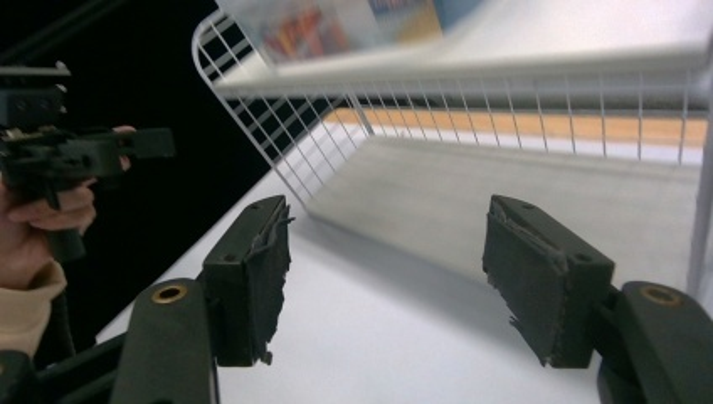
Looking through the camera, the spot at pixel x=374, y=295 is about 0.35 meters away.
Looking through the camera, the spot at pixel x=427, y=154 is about 0.44 meters away.
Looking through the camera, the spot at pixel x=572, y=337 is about 0.07 meters away.
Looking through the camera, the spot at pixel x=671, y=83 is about 0.12 meters away.
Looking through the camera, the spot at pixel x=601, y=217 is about 0.28 meters away.
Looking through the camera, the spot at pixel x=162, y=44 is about 1.06 meters away.
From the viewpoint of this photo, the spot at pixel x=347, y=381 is 0.30 meters away.
